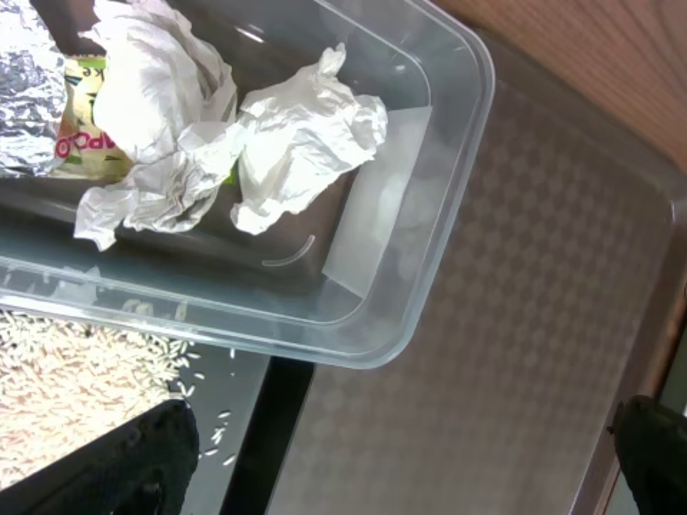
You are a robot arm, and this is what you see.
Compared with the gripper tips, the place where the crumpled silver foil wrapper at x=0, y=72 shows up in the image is higher.
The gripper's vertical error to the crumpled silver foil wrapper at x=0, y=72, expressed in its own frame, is 5.9 centimeters up.
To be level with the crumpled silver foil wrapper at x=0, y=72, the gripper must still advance 11.4 centimeters.
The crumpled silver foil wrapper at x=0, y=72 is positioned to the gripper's left.
